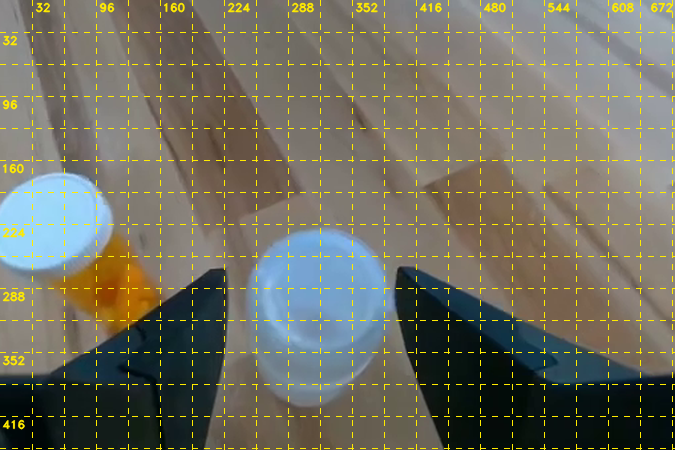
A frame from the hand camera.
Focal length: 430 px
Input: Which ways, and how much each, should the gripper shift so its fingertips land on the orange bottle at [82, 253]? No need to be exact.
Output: 6 centimeters left, then 1 centimeter up, then 1 centimeter back
